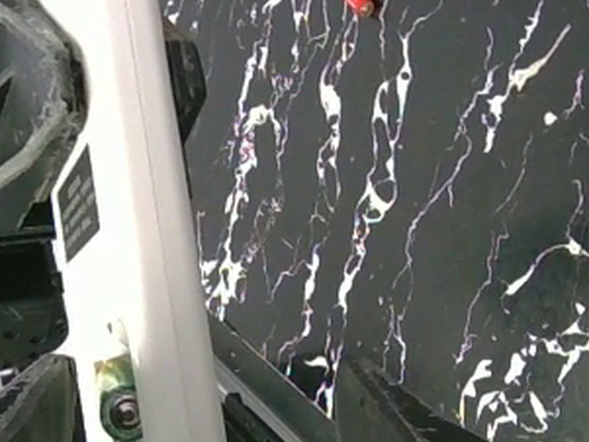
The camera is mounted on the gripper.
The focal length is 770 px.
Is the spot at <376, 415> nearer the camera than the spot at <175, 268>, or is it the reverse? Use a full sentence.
Depth-wise, of the spot at <376, 415> and the spot at <175, 268>, the nearer is the spot at <376, 415>.

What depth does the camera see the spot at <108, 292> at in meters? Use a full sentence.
Relative to the camera, the spot at <108, 292> sits at a depth of 0.146 metres.

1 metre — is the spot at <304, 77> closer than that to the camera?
yes

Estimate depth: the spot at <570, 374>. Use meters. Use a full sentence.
The spot at <570, 374> sits 0.329 metres from the camera.

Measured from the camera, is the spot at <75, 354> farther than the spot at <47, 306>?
no

